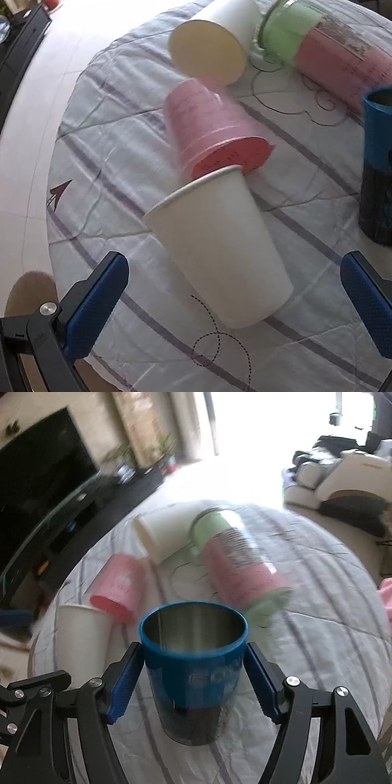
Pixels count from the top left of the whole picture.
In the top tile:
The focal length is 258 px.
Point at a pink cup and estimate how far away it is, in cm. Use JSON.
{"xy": [209, 126], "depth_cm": 15.7}
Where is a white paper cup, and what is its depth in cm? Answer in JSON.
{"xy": [221, 238], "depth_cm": 13.3}
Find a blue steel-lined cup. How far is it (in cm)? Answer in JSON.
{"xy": [386, 141], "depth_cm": 12.8}
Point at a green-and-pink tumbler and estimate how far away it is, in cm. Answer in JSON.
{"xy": [321, 43], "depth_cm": 18.8}
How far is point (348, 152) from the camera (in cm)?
21.6
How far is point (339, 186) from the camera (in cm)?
20.7
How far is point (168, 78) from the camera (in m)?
0.232
